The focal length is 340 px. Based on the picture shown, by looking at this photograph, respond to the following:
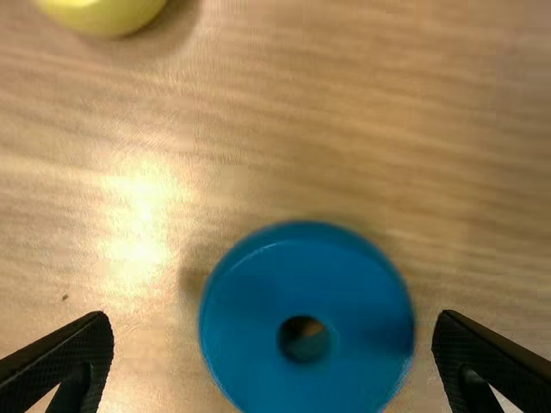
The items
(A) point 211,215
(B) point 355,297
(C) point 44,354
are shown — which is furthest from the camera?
(A) point 211,215

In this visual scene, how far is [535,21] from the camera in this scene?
0.097 metres

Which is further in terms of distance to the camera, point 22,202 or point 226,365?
point 22,202

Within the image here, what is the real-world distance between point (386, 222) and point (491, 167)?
36mm

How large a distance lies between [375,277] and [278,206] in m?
0.039

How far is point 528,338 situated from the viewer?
0.361 ft

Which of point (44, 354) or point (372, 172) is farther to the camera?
point (372, 172)

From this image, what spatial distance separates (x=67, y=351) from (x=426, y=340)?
0.108 meters

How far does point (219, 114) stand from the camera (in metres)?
0.111

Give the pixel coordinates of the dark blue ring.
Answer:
[255,360]

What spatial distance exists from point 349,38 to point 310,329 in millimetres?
93

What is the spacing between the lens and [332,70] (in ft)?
0.345

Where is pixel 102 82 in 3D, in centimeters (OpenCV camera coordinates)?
(-5.8, -4.3, 11.4)

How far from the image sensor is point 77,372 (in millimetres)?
82

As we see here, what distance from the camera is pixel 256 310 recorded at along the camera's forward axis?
0.314 ft

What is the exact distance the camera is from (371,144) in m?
0.107

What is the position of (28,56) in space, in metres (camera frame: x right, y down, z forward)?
(-0.084, -0.053, 0.115)

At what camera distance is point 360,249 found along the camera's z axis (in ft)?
0.304
